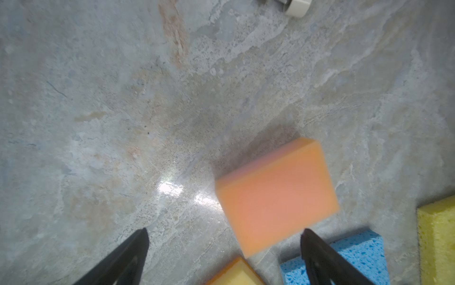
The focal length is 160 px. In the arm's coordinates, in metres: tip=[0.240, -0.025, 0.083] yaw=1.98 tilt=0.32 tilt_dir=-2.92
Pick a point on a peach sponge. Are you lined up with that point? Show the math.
Peach sponge: at (275, 195)
Where the gripper would land: (218, 200)
Offset right in the picture ≈ 0.051 m
Offset up in the picture ≈ 0.003 m
Picture right, in the arm's axes = (cos(yaw), sin(yaw)) = (cos(1.98), sin(1.98)) = (-0.398, 0.917)
Picture up, in the arm's axes = (-sin(yaw), cos(yaw)) = (-0.917, -0.398)
Move = offset right × picture right + offset up × picture up = 0.051 × (-0.398, 0.917) + 0.003 × (-0.917, -0.398) = (-0.023, 0.046) m
New position = tip + move = (0.240, -0.025) + (-0.023, 0.046) = (0.217, 0.021) m
Distance to move = √((-0.023)² + 0.046²) = 0.051 m
Lined up (within 0.02 m)? 0.051 ≥ 0.02, so no
